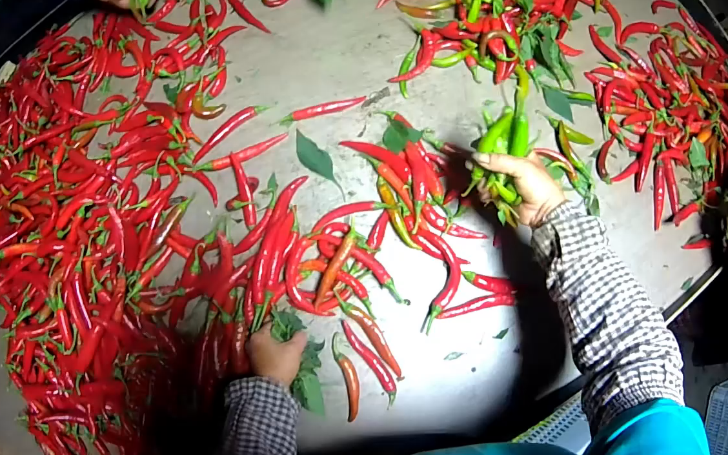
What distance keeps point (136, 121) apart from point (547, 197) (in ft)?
2.168

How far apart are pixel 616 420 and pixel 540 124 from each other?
0.483 m

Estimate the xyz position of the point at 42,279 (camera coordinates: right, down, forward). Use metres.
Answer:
(-0.567, 0.093, 0.523)

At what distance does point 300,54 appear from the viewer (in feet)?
2.089

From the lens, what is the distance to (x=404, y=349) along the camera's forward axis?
54.9 centimetres

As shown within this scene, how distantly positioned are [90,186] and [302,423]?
20.62 inches

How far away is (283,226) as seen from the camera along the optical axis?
56.6 cm

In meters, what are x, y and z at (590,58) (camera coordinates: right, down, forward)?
(0.426, -0.321, 0.615)

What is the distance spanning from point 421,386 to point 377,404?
7.0cm

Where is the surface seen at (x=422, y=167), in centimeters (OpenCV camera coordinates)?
(8.3, -8.6, 55.8)

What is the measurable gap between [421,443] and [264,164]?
498 millimetres

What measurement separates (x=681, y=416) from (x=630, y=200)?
46.6 centimetres

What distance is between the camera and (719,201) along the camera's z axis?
54.2 cm

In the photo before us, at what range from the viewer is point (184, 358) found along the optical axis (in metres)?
0.531

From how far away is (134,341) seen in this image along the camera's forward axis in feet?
1.660

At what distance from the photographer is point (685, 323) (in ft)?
2.095

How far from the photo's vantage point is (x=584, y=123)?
59.2cm

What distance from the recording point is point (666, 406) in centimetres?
22.1

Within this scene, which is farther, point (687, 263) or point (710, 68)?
point (710, 68)
